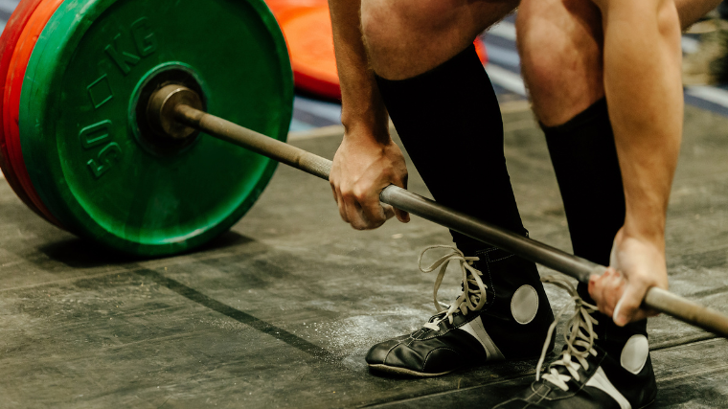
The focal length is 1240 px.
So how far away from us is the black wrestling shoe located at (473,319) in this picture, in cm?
158.9
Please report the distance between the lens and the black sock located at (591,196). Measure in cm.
140.9
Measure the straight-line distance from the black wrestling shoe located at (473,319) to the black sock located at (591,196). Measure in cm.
26.7
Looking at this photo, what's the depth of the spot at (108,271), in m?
1.889
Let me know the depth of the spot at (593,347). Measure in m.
1.454
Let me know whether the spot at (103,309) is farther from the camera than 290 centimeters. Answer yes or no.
No
